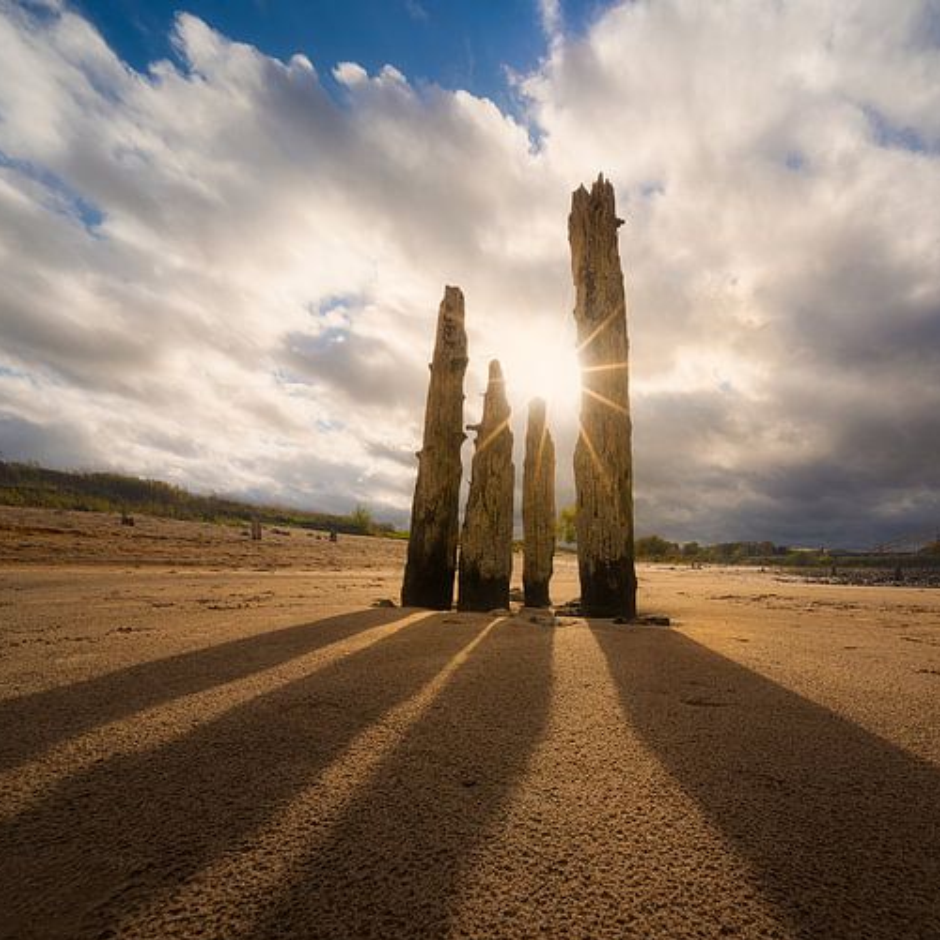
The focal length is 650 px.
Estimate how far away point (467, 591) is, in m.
3.38
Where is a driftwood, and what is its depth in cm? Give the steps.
Location: (600, 408)
Opposite edges: (596, 179), (608, 615)
Apparent size = √((608 − 596)² + (615 − 179)²) = 436 px
Real size ≈ 200.0 cm
Distance from the camera = focal length × real size / apparent size = 650 × 200.0 / 436 = 298.2 cm
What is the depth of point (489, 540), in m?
3.42
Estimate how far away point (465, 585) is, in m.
3.39
